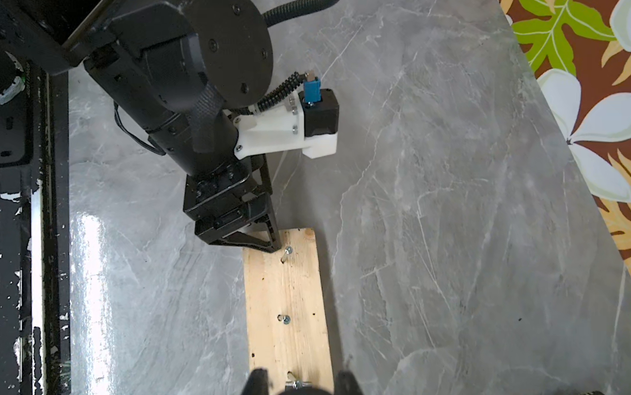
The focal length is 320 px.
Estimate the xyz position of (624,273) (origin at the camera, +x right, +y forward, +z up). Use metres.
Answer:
(0.437, 0.484, -0.102)

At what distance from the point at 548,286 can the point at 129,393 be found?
51.3 cm

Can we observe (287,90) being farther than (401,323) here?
No

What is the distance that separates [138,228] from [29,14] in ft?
0.742

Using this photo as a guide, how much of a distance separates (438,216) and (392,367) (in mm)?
188

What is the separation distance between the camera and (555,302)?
440 mm

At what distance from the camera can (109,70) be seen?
198 mm

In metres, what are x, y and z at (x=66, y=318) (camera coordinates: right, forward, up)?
(-0.249, 0.305, -0.113)

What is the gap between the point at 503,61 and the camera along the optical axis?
22.54 inches

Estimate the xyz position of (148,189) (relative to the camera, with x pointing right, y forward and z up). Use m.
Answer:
(-0.195, 0.362, 0.009)

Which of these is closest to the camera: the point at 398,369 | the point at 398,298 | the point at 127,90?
the point at 127,90

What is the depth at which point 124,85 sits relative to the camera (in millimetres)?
207

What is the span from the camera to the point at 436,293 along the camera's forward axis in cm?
40.4

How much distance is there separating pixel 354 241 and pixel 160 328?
0.767ft

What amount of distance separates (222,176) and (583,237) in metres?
0.516

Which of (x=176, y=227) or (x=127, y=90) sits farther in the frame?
(x=176, y=227)

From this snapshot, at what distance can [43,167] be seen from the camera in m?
0.344

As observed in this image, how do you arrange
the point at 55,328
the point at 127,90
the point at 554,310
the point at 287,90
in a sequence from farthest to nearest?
the point at 554,310
the point at 55,328
the point at 287,90
the point at 127,90

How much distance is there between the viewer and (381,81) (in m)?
0.494

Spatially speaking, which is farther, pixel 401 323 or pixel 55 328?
pixel 401 323

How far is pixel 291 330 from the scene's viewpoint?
1.023 feet

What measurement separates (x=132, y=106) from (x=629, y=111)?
62.6 cm

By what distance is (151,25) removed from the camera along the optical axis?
0.537 feet
